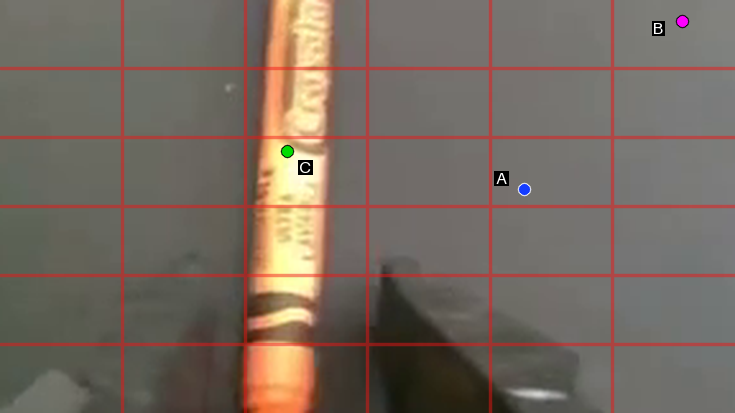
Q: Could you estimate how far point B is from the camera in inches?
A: about 5.6 in
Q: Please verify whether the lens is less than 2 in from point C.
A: no
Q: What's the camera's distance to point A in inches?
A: about 4.9 in
